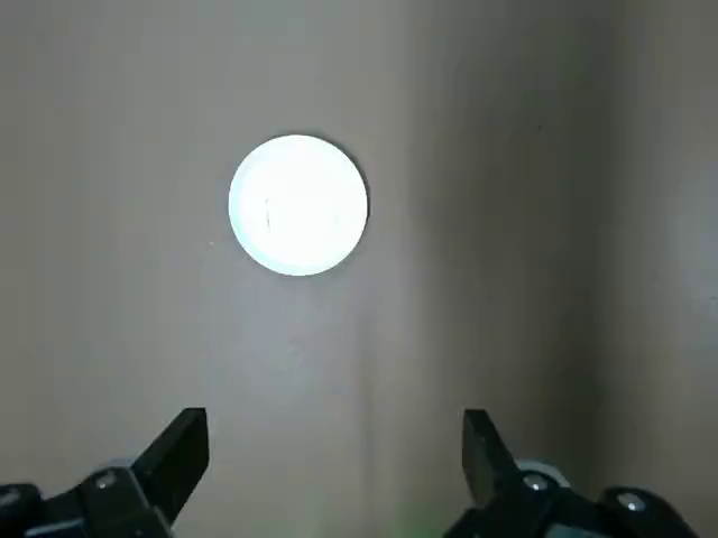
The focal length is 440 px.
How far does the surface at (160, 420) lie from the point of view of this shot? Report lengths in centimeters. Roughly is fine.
65 cm.
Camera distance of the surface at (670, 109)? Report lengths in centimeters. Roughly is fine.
57 cm.
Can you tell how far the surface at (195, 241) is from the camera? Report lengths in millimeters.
606 mm.
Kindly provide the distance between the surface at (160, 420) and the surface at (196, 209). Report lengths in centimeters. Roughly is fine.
32 cm.
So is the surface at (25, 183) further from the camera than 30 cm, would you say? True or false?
True.
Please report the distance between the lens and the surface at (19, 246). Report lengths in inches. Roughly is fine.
24 in.
